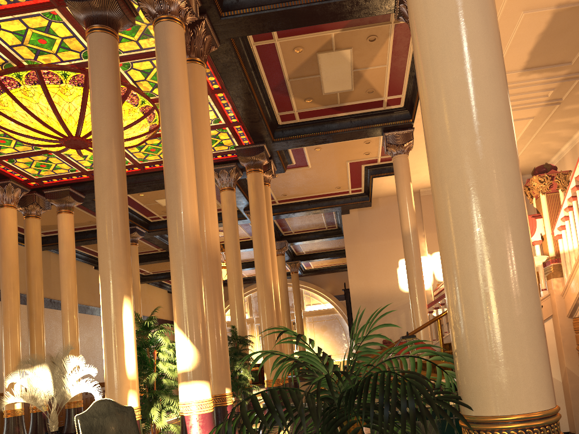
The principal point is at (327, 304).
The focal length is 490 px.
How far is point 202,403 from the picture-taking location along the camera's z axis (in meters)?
5.27

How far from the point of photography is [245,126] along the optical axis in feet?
32.2

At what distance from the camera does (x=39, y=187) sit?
12.0 metres

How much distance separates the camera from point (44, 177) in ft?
37.7

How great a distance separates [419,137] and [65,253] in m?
8.84

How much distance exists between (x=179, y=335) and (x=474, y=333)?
4161 mm

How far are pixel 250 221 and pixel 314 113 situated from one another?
20.8 ft

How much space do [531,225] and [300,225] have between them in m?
12.7

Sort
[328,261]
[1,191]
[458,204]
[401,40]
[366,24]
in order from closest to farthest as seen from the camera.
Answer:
[458,204], [366,24], [401,40], [1,191], [328,261]

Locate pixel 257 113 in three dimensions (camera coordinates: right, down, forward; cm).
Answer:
(-137, -357, 921)

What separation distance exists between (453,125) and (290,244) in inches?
704

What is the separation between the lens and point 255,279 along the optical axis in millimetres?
27057

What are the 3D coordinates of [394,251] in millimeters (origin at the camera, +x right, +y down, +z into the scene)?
(2148, -1752, 16139)

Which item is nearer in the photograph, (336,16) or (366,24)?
(336,16)

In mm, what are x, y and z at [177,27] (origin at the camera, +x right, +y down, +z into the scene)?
(-1820, -3271, 5799)

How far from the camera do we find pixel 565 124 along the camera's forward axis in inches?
483

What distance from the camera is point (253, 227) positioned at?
1041 cm

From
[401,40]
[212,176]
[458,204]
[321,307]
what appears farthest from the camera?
[321,307]

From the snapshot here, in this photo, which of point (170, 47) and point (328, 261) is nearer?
point (170, 47)

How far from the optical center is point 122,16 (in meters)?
5.99

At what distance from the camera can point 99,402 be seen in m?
3.92

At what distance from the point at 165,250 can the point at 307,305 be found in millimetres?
9788

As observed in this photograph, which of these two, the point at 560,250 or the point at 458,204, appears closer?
the point at 458,204
